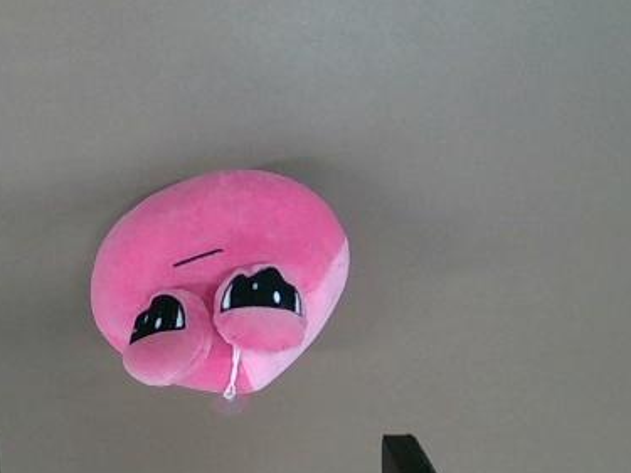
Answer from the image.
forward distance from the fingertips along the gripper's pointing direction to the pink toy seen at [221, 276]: 251 mm
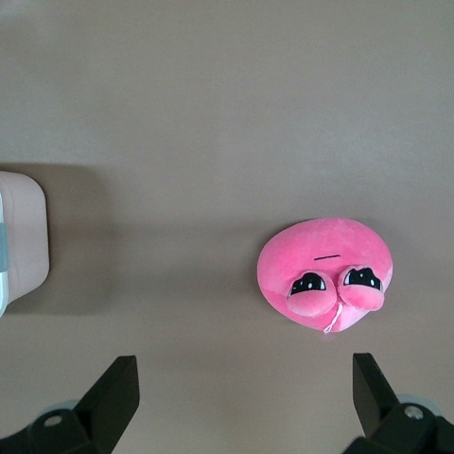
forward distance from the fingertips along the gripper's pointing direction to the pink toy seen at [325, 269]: 295 mm
